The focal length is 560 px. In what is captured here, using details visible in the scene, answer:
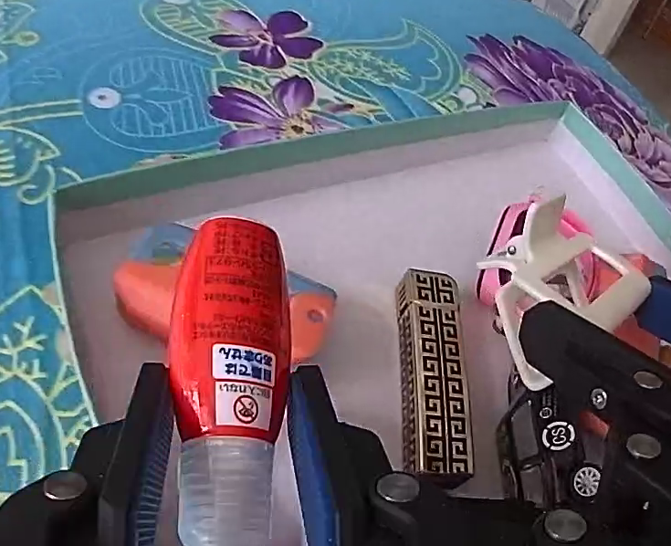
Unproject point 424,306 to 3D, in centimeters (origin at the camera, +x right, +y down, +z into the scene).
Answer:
(3.3, 1.2, 20.3)

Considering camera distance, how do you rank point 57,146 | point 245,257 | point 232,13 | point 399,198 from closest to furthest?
point 245,257 → point 57,146 → point 399,198 → point 232,13

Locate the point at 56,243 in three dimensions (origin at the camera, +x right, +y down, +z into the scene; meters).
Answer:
(-0.087, -0.009, 0.160)

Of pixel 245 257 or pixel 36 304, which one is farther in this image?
pixel 36 304

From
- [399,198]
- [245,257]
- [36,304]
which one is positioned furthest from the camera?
[399,198]

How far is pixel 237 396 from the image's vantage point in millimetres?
112

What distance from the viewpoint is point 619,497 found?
0.289 feet

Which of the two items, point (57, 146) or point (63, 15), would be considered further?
point (63, 15)

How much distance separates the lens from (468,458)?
0.172 meters

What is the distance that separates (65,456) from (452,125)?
0.222 m

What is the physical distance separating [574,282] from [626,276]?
0.060 ft

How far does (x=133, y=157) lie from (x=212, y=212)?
4.6cm

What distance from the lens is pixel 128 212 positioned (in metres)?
0.196

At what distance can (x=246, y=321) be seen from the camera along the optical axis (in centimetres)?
11.7

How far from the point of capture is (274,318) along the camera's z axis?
0.122 metres

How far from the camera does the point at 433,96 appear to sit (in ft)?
1.038

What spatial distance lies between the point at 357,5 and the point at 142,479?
348mm

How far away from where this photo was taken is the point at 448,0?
40.1 cm

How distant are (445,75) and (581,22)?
1589 mm

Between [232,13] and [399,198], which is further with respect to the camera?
[232,13]

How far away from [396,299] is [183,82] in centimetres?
14.9

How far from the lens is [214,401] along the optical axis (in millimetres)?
111

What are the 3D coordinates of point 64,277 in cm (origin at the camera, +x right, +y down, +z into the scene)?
(-8.5, 0.2, 16.2)
